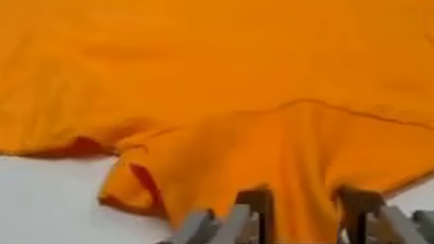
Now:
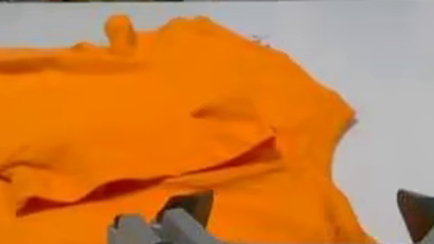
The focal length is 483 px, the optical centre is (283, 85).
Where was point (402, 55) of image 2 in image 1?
out of view
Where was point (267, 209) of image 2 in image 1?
out of view
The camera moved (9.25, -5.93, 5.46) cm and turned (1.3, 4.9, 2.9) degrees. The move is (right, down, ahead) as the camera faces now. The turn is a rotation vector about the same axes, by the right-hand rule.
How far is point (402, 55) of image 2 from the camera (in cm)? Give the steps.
Same point in image 1: out of view, so can't triangulate
Depth: about 47.6 cm
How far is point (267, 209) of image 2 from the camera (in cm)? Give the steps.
Same point in image 1: out of view, so can't triangulate
Depth: about 27.1 cm
